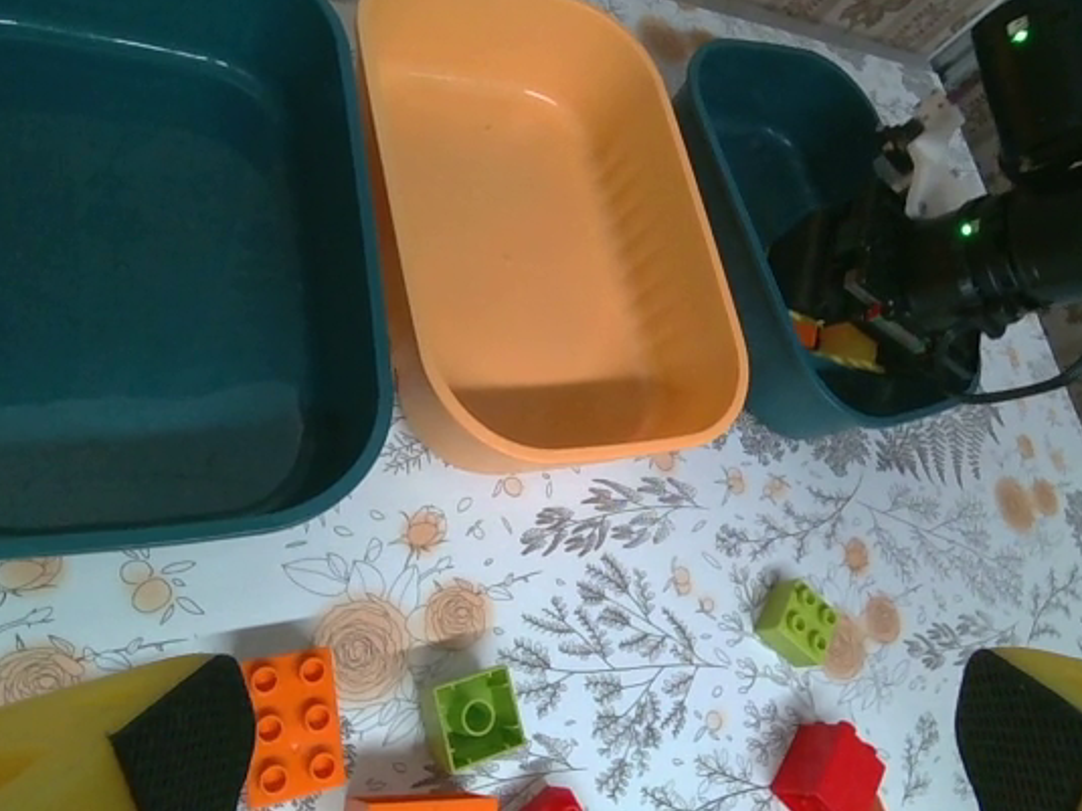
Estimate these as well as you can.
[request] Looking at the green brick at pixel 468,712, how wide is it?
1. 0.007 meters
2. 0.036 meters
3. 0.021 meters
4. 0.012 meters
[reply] 2
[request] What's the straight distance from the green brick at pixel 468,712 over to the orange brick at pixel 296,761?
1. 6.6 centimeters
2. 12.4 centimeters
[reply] 1
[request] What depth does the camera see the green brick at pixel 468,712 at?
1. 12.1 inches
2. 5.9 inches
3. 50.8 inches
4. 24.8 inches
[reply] 1
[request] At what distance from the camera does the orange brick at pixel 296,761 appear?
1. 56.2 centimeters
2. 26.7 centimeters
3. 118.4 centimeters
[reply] 2
